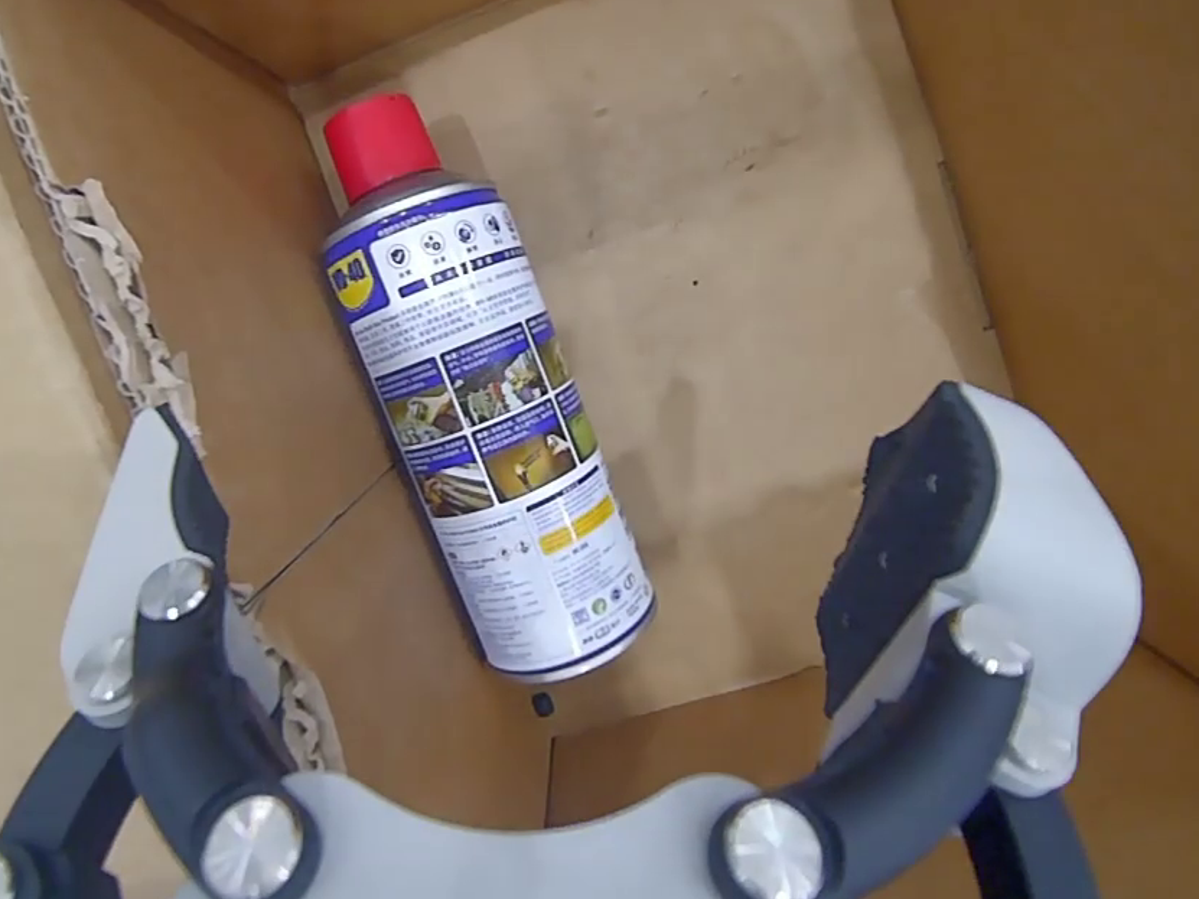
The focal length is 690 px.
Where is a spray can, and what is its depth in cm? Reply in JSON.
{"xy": [481, 422], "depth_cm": 20.6}
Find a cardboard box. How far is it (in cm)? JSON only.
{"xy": [1105, 71], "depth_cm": 15.7}
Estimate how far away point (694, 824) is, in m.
0.060
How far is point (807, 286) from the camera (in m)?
0.255
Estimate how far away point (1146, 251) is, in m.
0.166
